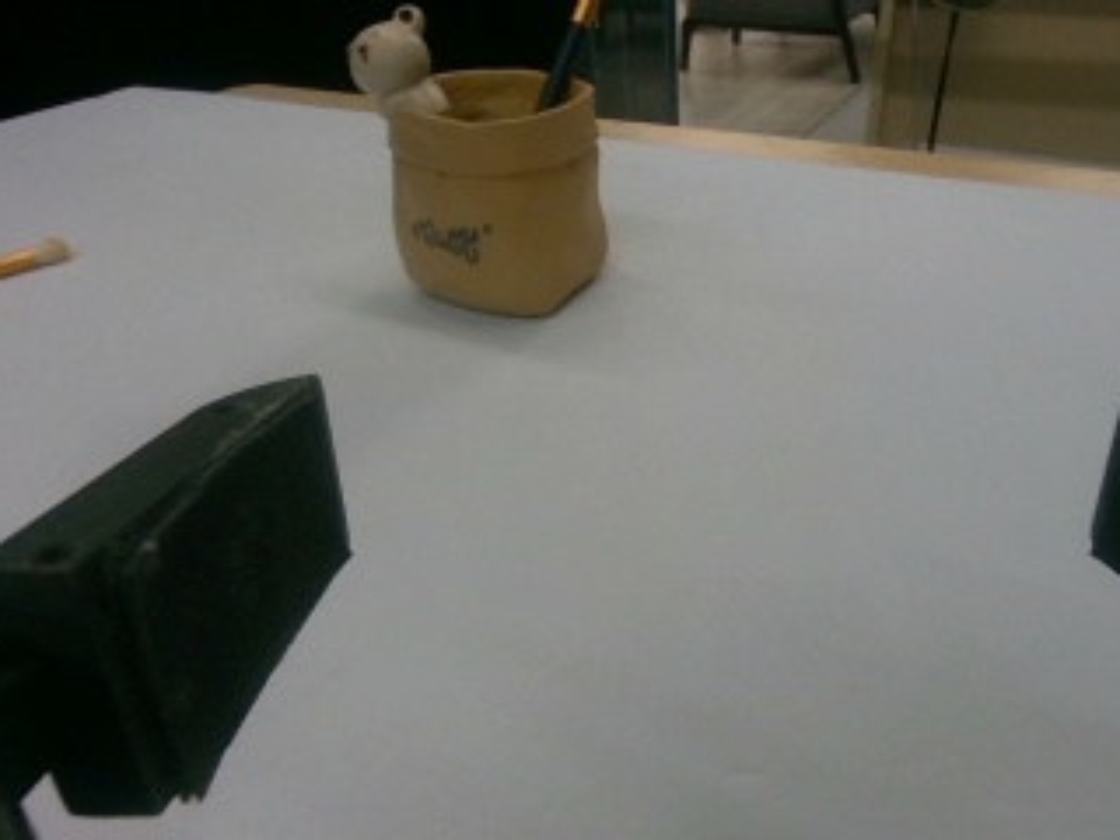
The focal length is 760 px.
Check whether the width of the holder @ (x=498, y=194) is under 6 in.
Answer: yes
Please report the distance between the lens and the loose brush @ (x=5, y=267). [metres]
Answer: around 0.348 m
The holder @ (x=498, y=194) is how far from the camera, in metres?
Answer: around 0.269 m
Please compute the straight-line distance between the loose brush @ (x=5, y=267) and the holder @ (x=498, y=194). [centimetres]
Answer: around 25.8 cm
